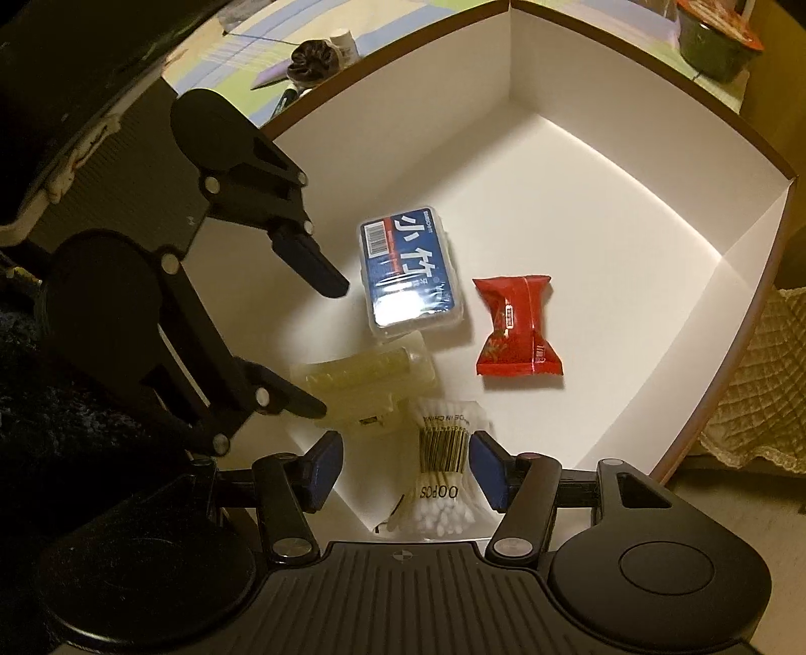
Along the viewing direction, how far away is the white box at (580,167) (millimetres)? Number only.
260
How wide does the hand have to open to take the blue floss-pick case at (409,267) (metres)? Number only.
0.057
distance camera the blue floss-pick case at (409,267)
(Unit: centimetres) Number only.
22.6
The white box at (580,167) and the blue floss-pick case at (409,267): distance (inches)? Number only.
7.0
